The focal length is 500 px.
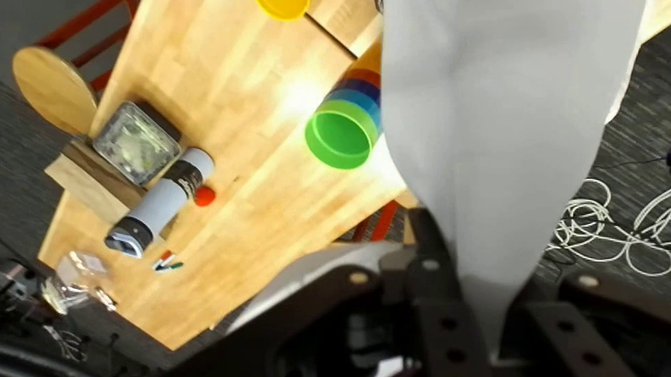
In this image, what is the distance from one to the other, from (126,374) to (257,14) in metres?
4.991

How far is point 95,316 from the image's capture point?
432.7cm

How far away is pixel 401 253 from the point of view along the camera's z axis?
149 mm

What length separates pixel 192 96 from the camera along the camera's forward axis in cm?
102.1

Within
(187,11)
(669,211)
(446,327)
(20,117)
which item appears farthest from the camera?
(20,117)

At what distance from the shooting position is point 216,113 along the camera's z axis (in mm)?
1026

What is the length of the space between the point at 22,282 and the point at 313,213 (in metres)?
4.201

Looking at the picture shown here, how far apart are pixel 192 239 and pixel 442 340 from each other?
1.340 m

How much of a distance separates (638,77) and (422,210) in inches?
71.10

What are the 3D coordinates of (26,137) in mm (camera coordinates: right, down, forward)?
(-1831, -305, 3037)

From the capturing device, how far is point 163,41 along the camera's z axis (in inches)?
37.71

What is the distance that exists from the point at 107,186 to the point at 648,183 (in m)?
1.837

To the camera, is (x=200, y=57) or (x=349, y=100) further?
(x=200, y=57)

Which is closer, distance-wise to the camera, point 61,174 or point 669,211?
point 61,174

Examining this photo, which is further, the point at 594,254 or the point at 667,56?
the point at 594,254

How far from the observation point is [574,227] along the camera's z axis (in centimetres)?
210.2

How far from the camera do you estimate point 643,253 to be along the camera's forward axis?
6.772 feet

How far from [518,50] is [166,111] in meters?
1.022

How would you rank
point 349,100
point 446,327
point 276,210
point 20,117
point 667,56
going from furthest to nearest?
point 20,117 > point 667,56 > point 276,210 > point 349,100 > point 446,327

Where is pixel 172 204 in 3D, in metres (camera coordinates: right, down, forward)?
(-0.327, 0.032, 1.017)

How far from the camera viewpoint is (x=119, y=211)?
1.221 m

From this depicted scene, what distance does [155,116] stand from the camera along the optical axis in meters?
1.066

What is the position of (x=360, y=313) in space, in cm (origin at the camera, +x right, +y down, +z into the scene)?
(0.6, 2.8, 11.3)
